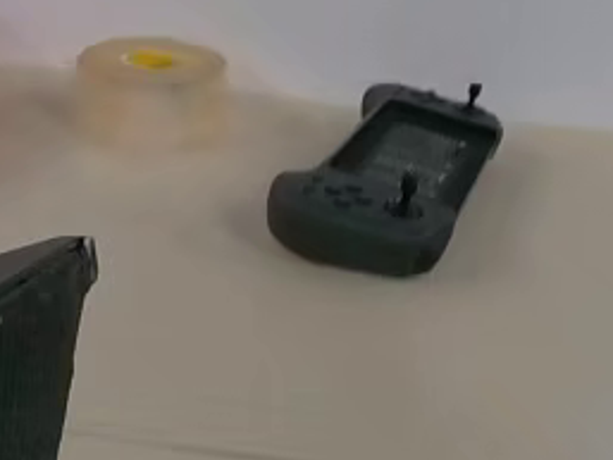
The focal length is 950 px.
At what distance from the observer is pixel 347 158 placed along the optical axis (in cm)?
57.9

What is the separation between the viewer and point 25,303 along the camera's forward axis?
82 mm

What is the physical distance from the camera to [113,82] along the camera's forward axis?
2.078 feet

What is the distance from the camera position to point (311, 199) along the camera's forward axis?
521 millimetres
